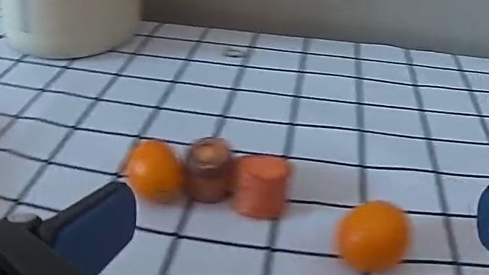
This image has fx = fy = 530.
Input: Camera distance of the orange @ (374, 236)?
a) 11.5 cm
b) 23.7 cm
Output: b
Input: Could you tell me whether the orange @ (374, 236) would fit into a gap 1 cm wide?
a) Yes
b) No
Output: b
